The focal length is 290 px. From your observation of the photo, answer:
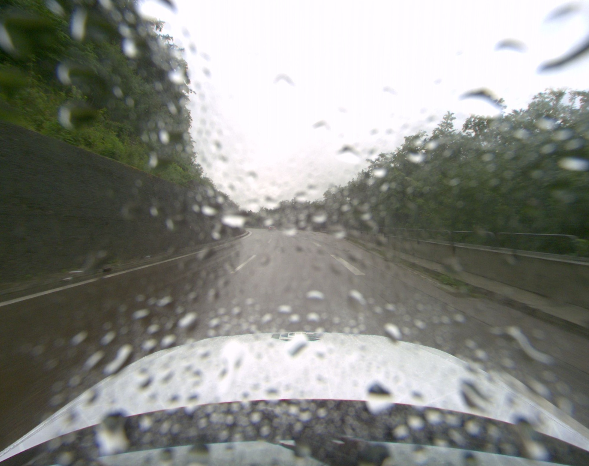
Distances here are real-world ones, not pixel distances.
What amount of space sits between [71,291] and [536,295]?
9671mm

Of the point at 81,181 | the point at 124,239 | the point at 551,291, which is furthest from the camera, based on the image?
the point at 124,239

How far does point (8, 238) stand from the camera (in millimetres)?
7941

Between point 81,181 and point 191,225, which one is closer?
point 81,181

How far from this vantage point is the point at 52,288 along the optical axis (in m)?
7.15

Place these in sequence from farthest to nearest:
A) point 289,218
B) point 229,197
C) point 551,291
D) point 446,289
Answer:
1. point 289,218
2. point 229,197
3. point 446,289
4. point 551,291

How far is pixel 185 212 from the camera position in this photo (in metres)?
22.7

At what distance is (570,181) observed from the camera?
33.6ft

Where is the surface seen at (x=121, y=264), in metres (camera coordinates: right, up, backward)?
(-6.83, -1.22, -11.41)

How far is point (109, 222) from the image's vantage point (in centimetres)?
1263

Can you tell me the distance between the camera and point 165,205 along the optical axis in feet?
63.3

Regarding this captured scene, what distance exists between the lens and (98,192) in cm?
1240

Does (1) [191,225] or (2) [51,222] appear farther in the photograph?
(1) [191,225]

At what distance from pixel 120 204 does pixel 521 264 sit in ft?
50.5

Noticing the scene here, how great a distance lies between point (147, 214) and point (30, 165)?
712cm

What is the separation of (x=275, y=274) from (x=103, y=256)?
25.3ft

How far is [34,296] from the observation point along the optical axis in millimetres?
6363

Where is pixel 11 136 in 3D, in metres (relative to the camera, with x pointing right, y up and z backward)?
(-8.97, 3.02, -8.99)

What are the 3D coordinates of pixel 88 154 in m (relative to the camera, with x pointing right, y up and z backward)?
(-9.10, 3.40, -12.58)

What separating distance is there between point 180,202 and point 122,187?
25.3 feet

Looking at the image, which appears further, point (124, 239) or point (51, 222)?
point (124, 239)

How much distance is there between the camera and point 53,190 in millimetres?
9993

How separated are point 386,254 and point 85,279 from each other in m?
11.4
